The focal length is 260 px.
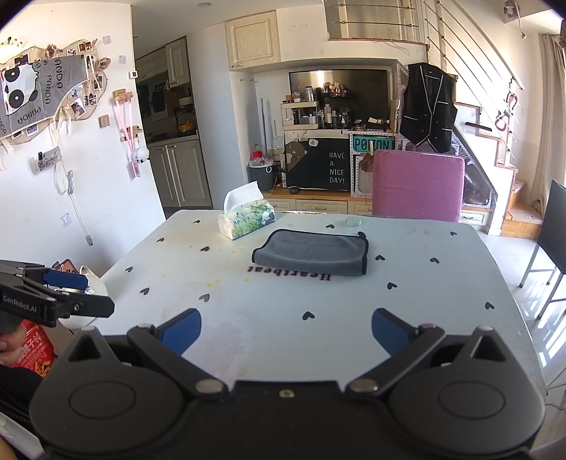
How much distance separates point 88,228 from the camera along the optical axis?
1.006 meters

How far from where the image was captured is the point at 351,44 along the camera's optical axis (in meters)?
1.553

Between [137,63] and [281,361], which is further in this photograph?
[137,63]

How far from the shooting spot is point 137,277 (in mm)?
693

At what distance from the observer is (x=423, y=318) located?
1.593 feet

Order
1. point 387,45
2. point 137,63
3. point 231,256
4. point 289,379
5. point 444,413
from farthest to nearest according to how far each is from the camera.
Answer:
1. point 137,63
2. point 387,45
3. point 231,256
4. point 289,379
5. point 444,413

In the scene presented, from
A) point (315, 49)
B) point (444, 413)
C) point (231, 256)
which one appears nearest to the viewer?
point (444, 413)

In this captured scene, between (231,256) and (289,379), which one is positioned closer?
(289,379)

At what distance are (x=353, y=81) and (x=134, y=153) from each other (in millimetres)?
2012

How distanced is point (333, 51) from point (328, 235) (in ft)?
5.662

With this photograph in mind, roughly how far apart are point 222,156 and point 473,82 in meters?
2.400

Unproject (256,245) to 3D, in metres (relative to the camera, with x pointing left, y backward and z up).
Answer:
(0.097, -0.795, 0.002)

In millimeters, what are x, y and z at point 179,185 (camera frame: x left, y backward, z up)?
(1235, -2762, 682)

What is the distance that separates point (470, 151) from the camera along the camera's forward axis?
5.659 feet

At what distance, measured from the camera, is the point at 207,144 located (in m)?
2.384

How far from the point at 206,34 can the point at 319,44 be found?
104.8 centimetres

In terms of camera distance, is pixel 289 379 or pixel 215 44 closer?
pixel 289 379

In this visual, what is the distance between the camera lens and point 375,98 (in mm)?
2135

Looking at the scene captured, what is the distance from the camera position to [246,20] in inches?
63.04

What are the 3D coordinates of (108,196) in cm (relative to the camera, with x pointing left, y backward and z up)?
(93.0, -111.1, 25.5)

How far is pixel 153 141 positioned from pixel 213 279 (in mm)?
2675

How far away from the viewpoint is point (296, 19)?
5.004 ft

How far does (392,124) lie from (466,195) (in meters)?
0.935
